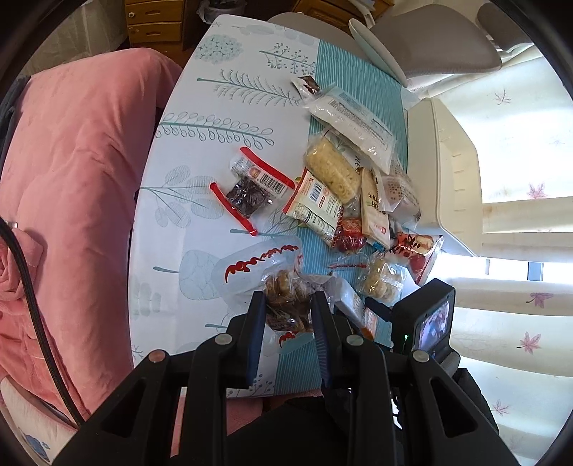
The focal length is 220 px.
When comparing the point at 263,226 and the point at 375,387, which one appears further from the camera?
the point at 263,226

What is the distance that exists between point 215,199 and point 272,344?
0.661 feet

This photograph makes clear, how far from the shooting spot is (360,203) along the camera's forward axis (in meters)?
0.289

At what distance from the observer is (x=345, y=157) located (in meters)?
0.320

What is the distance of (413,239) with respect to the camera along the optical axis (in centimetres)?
29.3

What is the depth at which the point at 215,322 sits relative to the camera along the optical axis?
249 mm

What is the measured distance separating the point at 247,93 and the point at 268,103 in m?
0.035

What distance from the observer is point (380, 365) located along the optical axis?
0.060 meters

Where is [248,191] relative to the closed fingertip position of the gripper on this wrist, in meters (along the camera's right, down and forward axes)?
(-0.043, -0.095, 0.118)

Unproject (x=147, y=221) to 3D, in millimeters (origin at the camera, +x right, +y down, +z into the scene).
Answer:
(-162, -25, 222)

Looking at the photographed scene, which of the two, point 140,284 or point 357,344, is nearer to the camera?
point 357,344

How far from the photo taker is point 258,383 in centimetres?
26.6

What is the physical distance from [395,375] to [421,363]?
0.010 meters

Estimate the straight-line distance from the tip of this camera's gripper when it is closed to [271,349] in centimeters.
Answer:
18.1

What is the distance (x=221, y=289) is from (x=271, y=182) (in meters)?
0.148

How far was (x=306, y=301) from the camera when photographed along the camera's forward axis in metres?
0.122

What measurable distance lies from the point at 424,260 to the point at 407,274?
3.63 inches

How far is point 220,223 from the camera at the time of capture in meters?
0.253

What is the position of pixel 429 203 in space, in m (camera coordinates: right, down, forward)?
(0.237, -0.066, 0.301)

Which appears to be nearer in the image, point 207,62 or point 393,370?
point 393,370

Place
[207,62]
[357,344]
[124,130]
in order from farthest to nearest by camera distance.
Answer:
[124,130]
[207,62]
[357,344]

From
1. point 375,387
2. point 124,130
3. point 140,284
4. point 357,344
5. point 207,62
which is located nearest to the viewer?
point 375,387

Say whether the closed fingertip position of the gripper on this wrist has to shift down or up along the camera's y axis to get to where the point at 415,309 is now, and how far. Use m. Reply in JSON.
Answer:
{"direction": "down", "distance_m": 0.023}

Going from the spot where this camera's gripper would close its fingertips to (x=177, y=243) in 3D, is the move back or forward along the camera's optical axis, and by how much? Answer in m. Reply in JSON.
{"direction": "forward", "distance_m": 0.104}

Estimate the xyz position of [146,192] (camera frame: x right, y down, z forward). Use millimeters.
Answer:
(-166, -61, 221)

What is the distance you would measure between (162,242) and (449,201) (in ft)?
2.016

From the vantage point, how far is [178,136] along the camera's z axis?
0.232 metres
